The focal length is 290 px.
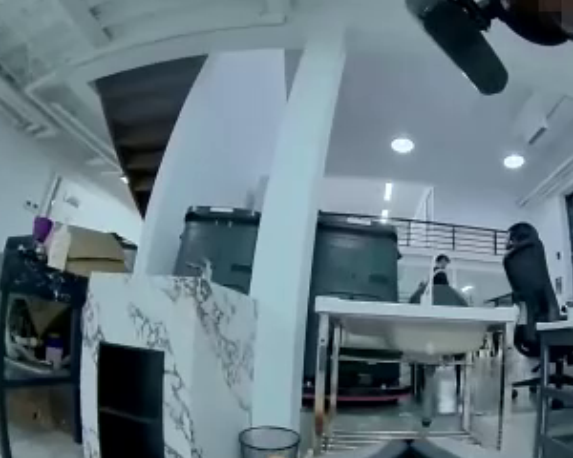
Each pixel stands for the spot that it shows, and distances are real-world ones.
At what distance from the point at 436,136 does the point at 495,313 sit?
5974 mm

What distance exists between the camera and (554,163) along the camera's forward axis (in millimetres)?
4929

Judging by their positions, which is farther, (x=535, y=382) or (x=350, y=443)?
(x=535, y=382)

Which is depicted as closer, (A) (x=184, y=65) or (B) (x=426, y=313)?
(B) (x=426, y=313)

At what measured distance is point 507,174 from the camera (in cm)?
586.7

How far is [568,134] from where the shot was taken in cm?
418.3

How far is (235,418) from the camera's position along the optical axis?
95.7 centimetres

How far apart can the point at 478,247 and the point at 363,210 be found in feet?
10.589

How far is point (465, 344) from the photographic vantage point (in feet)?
2.657

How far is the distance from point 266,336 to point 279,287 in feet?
0.707

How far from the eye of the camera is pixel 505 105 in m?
4.369

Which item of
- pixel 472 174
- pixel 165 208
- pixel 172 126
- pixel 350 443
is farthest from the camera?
pixel 472 174

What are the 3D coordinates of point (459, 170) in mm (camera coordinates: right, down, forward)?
(4109, -1646, 6354)

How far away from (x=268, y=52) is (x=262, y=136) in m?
0.927

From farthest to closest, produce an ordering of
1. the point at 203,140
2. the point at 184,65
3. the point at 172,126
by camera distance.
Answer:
1. the point at 172,126
2. the point at 184,65
3. the point at 203,140

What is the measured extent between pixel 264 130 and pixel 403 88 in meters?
3.094

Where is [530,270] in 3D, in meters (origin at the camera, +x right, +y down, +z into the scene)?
(1.391, 0.184, 1.264)

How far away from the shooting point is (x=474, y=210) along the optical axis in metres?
6.719

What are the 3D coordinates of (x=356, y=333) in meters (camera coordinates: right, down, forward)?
(0.286, 0.453, 1.185)

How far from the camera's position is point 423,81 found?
4603 millimetres

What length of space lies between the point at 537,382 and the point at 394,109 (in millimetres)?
5454

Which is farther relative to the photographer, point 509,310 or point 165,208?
point 165,208

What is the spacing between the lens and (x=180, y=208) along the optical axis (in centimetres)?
203.1
